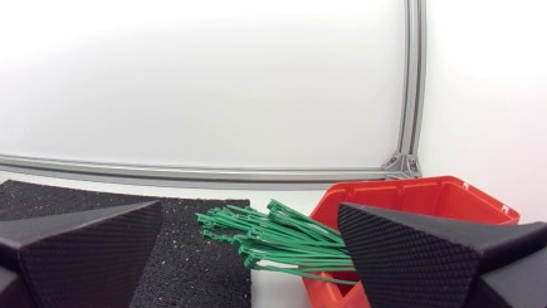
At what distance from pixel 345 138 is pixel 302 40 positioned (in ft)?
0.785

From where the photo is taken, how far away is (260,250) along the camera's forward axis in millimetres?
255

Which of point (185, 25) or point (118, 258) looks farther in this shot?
point (185, 25)

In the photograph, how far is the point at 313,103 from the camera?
613 mm

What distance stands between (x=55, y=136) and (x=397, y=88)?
862 mm

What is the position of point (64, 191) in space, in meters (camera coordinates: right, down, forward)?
(-0.429, 0.086, 0.474)

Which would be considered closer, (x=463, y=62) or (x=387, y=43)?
(x=463, y=62)

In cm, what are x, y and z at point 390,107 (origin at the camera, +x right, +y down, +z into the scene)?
(27.7, -10.6, 62.8)

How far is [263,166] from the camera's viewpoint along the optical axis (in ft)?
2.108

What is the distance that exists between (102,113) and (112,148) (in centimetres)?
8.8

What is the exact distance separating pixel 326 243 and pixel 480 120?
14.01 inches

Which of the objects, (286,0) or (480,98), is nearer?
(480,98)

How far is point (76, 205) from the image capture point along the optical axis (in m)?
0.430

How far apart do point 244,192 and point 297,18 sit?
387mm

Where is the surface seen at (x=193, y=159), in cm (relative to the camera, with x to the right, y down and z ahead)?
(-18.1, 1.2, 62.7)

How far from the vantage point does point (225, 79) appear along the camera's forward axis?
22.99 inches

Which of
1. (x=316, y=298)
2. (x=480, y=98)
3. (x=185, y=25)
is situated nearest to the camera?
(x=316, y=298)

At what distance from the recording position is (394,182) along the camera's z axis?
1.093ft

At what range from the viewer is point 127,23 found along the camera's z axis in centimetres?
52.6

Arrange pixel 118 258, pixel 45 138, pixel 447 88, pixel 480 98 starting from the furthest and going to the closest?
1. pixel 45 138
2. pixel 447 88
3. pixel 480 98
4. pixel 118 258

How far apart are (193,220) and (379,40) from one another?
1.764 feet

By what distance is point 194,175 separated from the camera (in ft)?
1.941

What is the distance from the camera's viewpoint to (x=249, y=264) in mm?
225
